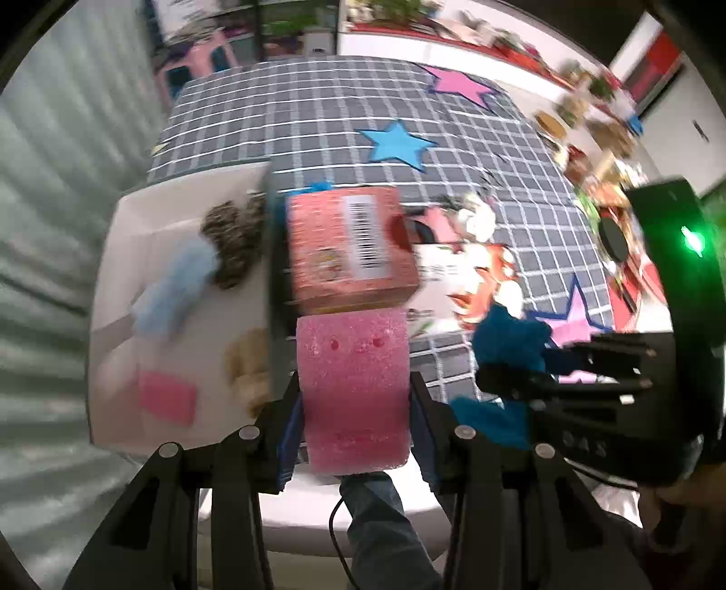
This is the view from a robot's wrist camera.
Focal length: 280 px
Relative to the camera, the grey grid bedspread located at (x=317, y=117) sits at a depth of 389 mm.
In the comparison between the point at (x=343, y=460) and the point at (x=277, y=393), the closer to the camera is the point at (x=343, y=460).
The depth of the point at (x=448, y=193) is 369 mm.
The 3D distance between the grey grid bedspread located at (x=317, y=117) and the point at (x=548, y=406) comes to 493 mm.
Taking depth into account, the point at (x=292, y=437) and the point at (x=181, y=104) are 661 mm apart.
